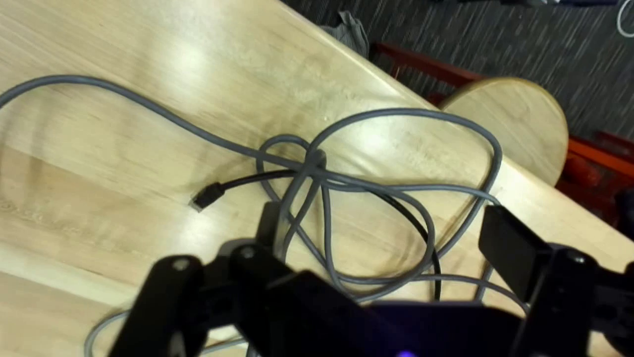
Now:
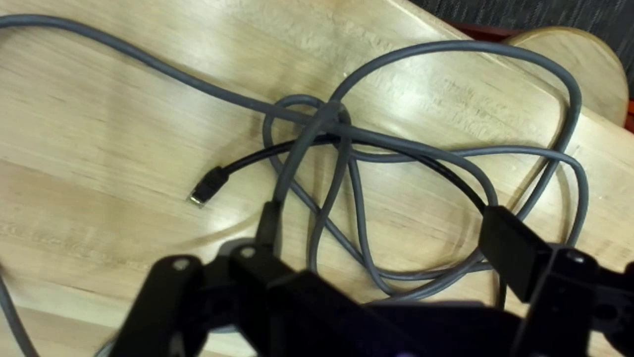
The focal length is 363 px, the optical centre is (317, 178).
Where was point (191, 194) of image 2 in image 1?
[192, 201]
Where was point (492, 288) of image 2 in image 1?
[429, 296]
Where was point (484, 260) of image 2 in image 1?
[425, 271]
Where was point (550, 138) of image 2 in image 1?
[479, 180]
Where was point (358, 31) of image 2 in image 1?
[338, 87]
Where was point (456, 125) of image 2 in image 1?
[408, 164]
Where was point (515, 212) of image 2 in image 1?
[450, 234]
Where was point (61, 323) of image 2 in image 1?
[69, 298]
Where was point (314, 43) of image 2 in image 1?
[303, 93]
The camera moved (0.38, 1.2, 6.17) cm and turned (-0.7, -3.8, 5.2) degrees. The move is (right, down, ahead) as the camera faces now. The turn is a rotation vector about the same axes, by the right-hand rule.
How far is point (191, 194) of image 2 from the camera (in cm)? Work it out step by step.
Same point in image 1: (192, 201)
Lens distortion: small
With the camera's turn undone = (192, 201) rotated by (0.7, 3.8, -5.2) degrees = (221, 206)
Shift in x = 221 - 191 = 30 px
Pixels from centre = 221 - 317 = -96 px
Depth = (focal length · move right - pixels from centre · move ahead) / shift = (363 · 0.38 - (-96) · 6.17) / 30 = (137.94 - (-592.32)) / 30 = 730.26 / 30 = 24.3 cm
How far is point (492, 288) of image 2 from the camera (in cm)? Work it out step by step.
Same point in image 1: (429, 296)
Lens distortion: small
With the camera's turn undone = (429, 296) rotated by (0.7, 3.8, -5.2) degrees = (466, 282)
Shift in x = 466 - 492 = -26 px
Pixels from centre = 466 - 317 = 149 px
Depth = (focal length · move right - pixels from centre · move ahead) / shift = (363 · 0.38 - 149 · 6.17) / (-26) = (137.94 - 919.33) / (-26) = -781.39 / (-26) = 30.1 cm
